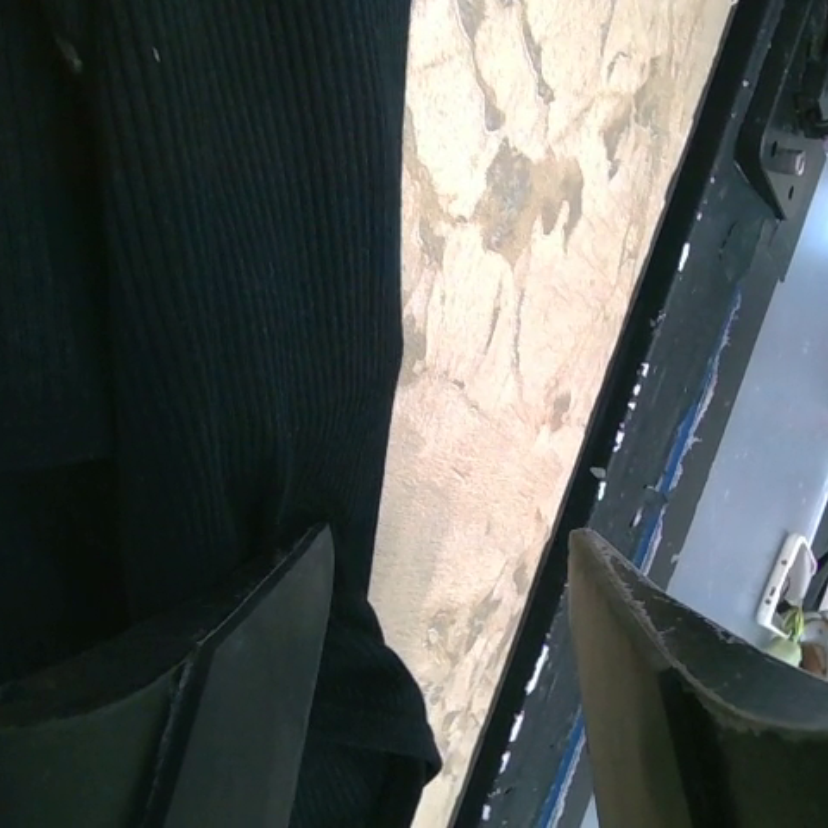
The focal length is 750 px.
> Please say if the black cloth at <119, 159> is on the left or right of the tool.
left
> Could you estimate how far the black cloth at <119, 159> is from the camera?
9.0 centimetres
